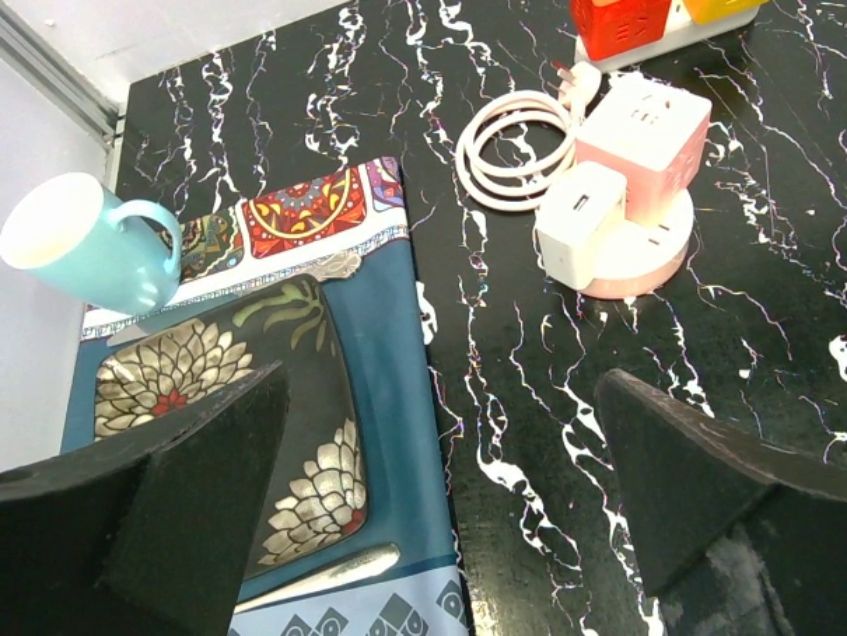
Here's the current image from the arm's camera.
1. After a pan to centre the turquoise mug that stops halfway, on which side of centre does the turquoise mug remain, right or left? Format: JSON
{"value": "left"}
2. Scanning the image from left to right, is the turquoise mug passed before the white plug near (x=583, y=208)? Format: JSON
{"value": "yes"}
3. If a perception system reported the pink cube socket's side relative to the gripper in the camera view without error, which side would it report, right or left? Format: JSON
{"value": "right"}
